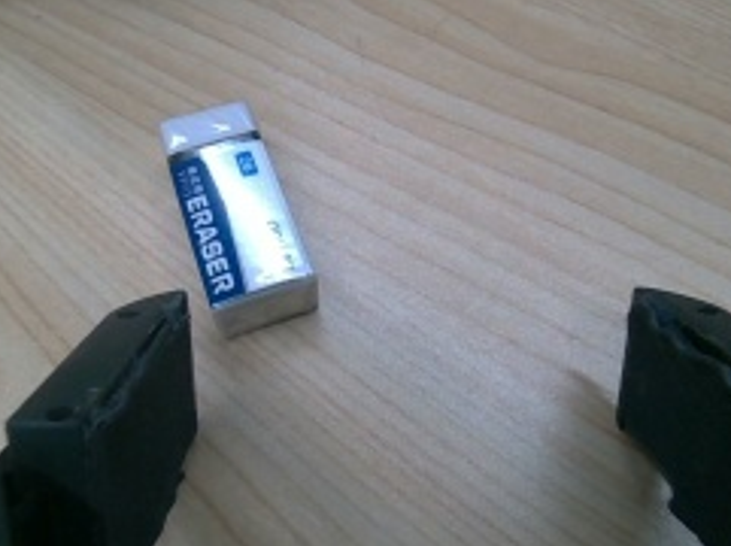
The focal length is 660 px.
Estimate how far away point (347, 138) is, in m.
0.135
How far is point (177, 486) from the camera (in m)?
0.094
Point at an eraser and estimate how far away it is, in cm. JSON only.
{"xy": [235, 219], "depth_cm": 10.8}
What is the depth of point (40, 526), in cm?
6.1
